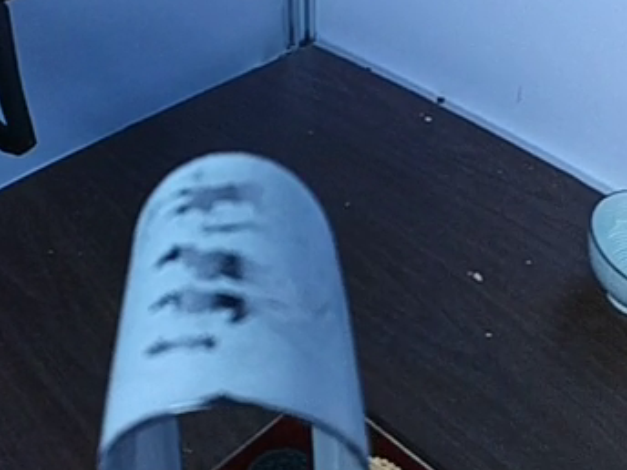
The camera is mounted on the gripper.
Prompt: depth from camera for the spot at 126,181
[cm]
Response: 53.9 cm or so.

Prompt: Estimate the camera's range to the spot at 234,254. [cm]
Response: Roughly 6.1 cm from the viewpoint.

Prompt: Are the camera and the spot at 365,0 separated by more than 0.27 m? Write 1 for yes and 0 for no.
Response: 1

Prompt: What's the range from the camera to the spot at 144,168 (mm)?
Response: Its depth is about 553 mm.

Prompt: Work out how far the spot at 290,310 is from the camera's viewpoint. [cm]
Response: About 5.8 cm.

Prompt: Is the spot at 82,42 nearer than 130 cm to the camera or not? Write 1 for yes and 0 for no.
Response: 1

